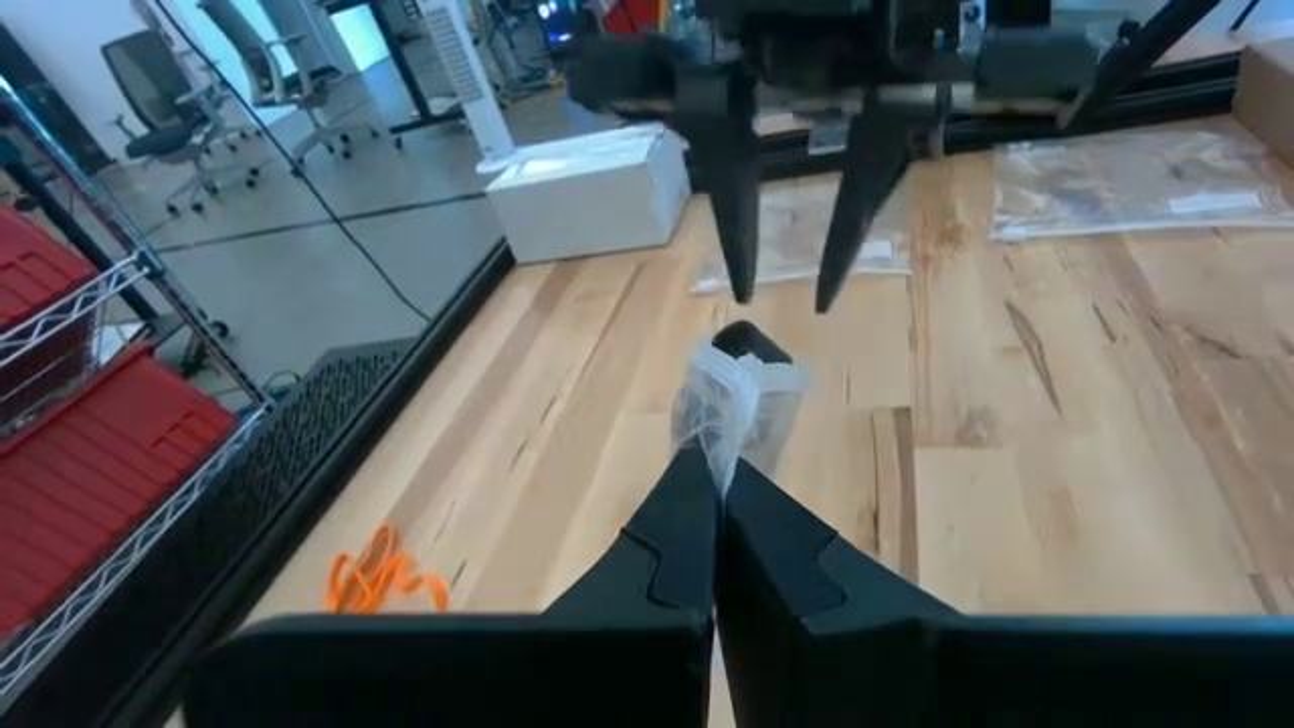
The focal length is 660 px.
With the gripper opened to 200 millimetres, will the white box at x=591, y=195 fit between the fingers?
Yep.
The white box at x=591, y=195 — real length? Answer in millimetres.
180
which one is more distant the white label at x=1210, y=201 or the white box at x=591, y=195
white box
